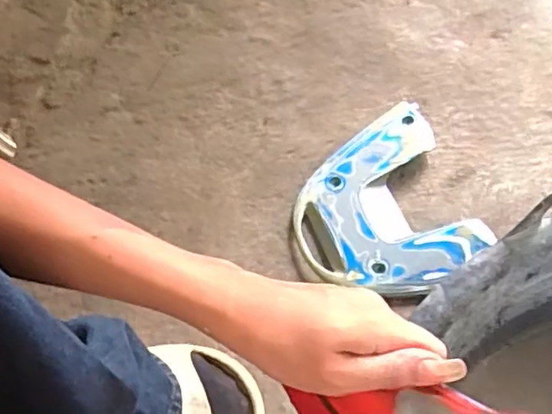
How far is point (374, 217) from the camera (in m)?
0.584
